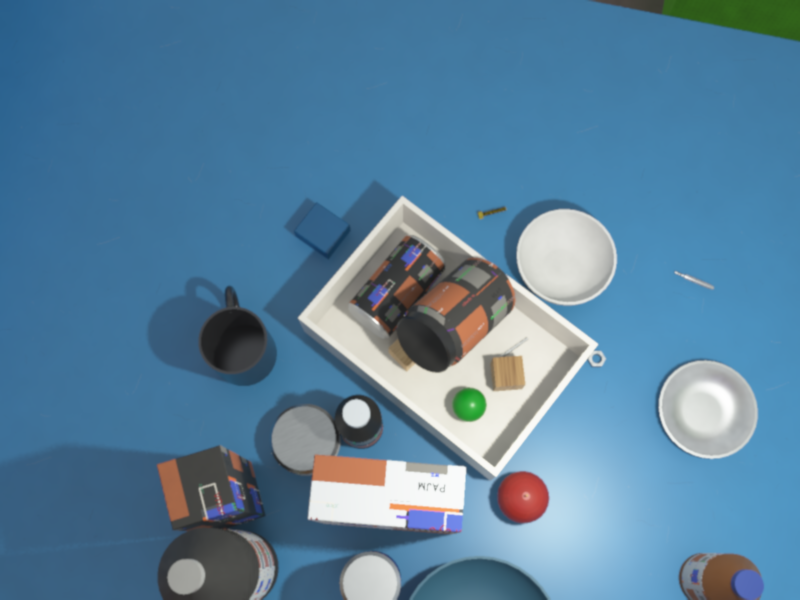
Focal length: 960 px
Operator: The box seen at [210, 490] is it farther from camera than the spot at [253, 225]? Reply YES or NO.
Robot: NO
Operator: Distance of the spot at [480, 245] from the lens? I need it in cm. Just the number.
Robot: 125.6
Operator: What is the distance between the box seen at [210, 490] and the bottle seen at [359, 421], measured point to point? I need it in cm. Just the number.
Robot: 18.3
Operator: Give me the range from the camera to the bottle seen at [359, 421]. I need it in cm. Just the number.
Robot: 106.7
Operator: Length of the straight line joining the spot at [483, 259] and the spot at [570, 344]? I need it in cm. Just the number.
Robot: 15.9
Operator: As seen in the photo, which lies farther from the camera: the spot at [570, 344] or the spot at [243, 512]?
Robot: spot at [570, 344]
